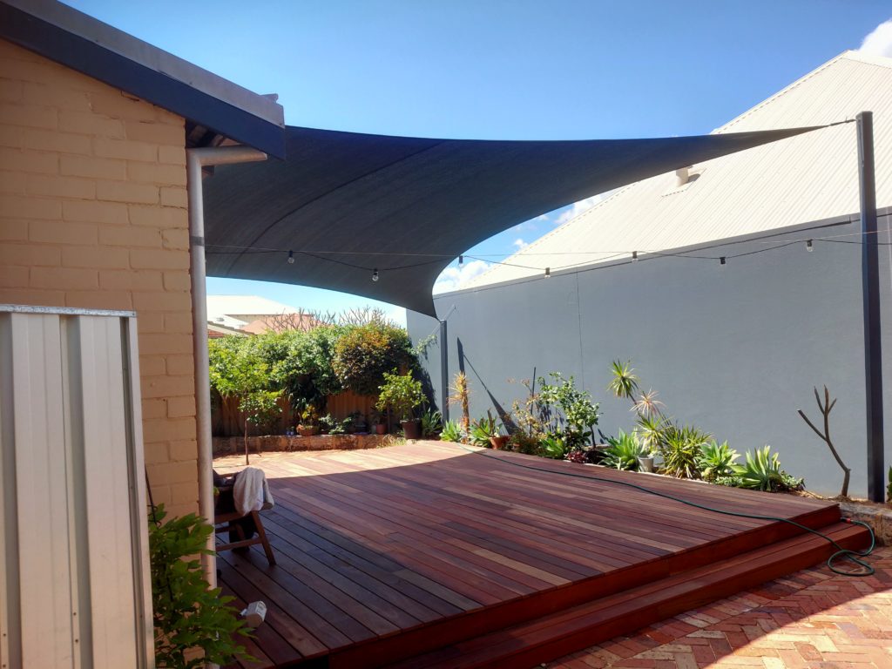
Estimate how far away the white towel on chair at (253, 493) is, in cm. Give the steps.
Edges: (246, 466), (246, 515)
True size ≈ 31.5 cm
Size in pixels = 515 - 466 = 49 px
Focal length ≈ 630 px
Distance = focal length × true size / size in pixels = 630 × 31.5 / 49 = 405.0 cm
